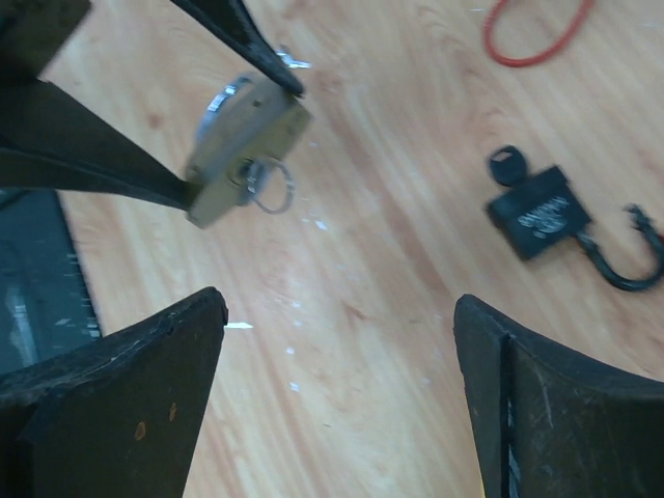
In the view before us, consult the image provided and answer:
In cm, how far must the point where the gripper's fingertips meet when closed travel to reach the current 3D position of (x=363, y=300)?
18.9

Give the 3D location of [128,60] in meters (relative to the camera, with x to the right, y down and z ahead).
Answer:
(-0.202, -0.188, 0.451)

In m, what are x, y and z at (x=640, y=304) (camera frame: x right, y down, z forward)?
(0.206, 0.037, 0.284)

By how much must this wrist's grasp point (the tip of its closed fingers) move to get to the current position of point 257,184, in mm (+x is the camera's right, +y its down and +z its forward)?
(-32, -44, 35)

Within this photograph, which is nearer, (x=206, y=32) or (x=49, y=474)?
(x=49, y=474)

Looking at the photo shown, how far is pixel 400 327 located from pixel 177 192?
0.630 feet

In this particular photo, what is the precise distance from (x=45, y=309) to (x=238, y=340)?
0.194 m

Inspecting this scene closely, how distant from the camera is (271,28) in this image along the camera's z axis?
41.1 centimetres

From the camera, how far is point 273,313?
0.354m

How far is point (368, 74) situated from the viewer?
374mm

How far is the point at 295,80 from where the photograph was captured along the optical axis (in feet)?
0.606

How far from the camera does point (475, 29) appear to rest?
0.355m

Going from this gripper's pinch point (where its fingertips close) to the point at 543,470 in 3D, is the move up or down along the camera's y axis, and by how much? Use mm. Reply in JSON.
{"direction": "down", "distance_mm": 21}

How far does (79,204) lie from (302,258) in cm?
23.1

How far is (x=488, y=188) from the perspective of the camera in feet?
1.074

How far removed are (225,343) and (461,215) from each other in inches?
8.26

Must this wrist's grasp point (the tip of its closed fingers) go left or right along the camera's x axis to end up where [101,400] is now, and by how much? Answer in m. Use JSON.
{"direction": "left", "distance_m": 0.043}

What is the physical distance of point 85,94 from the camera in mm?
456

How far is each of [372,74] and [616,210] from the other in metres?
0.217

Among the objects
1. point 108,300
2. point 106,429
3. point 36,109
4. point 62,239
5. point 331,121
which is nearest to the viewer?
point 106,429

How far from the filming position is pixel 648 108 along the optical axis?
30.6 cm

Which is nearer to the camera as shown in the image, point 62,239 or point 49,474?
point 49,474

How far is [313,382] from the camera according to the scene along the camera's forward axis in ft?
1.098

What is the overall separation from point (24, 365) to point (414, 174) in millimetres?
378

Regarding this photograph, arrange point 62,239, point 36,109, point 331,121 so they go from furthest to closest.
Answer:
point 62,239
point 331,121
point 36,109

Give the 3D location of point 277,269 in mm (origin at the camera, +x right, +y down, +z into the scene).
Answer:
(-43, 16, 361)

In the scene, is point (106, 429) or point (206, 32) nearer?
point (106, 429)
